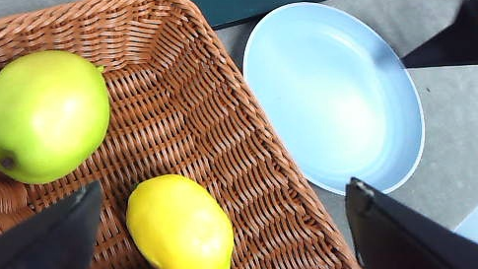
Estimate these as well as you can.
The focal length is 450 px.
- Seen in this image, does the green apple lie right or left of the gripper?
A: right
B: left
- B
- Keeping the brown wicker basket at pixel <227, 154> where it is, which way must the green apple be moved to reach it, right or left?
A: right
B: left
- A
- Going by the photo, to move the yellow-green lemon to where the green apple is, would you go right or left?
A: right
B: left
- B
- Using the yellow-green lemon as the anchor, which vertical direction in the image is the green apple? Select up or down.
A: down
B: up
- B
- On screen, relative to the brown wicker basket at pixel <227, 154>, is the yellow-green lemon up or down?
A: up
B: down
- B
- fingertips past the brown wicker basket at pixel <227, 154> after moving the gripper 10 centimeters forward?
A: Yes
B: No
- B
